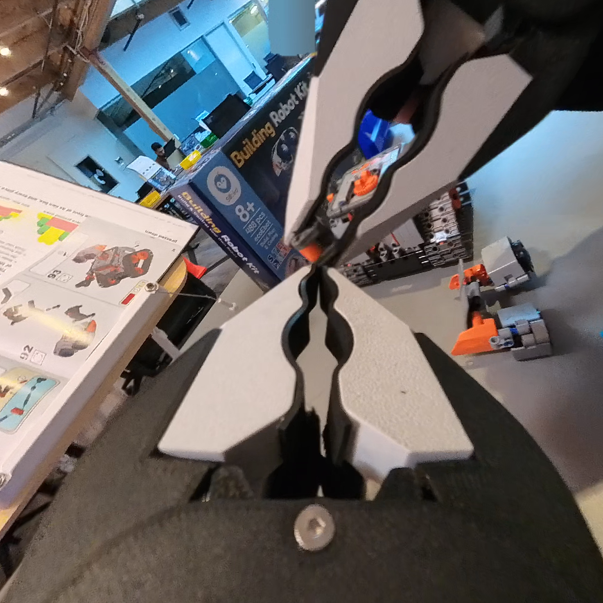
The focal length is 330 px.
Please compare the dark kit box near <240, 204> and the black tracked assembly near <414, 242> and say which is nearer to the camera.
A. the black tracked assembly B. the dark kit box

A.

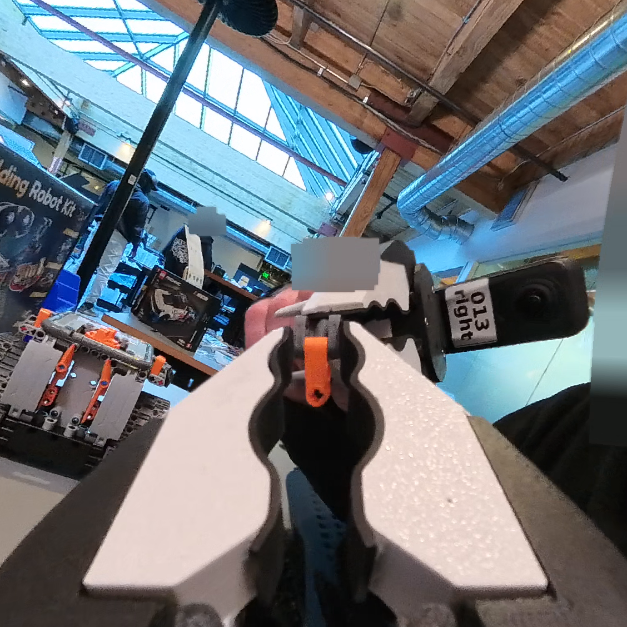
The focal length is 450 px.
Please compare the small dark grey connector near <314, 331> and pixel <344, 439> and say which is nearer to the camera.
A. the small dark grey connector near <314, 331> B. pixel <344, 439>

A.

